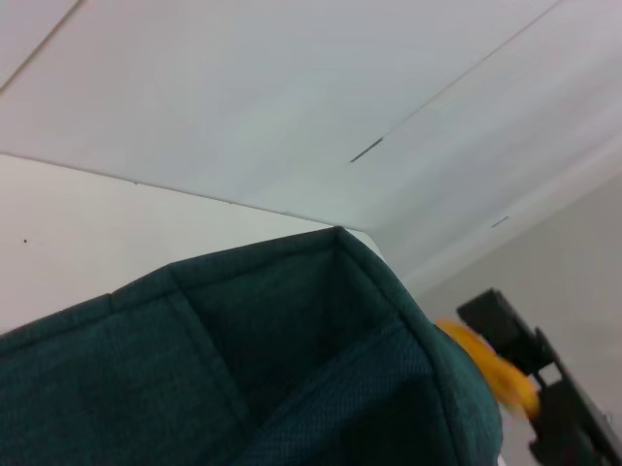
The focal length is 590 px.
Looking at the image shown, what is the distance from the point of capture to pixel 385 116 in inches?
22.65

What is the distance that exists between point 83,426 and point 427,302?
4.592ft

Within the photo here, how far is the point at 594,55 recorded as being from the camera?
0.679m

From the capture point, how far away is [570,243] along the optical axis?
1.479m

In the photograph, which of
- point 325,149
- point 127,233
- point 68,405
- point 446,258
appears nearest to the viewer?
point 68,405

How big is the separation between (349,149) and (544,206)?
86.9 centimetres

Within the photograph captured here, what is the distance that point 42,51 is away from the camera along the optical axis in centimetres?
32.9

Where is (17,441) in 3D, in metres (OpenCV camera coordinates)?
(-0.127, 0.092, 0.266)

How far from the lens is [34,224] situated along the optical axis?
37.5cm

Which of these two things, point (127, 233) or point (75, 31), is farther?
point (127, 233)

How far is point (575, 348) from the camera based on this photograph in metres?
1.481

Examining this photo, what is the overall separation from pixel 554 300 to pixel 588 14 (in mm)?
1051

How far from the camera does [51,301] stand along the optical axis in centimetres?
35.2

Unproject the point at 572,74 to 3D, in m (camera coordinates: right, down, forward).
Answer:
(0.313, -0.189, 0.698)

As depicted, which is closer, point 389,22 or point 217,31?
point 217,31

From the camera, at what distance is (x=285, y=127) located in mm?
511

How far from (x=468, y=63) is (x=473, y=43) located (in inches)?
1.24

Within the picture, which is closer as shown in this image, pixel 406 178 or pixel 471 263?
pixel 406 178

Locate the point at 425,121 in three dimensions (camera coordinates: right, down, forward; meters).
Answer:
(0.128, -0.121, 0.629)

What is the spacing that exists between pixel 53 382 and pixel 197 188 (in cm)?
27.4

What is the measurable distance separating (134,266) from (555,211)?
127.1 centimetres

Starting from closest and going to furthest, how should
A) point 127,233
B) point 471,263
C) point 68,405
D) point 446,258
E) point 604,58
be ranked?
point 68,405 → point 127,233 → point 604,58 → point 446,258 → point 471,263

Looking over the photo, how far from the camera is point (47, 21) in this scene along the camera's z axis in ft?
1.027
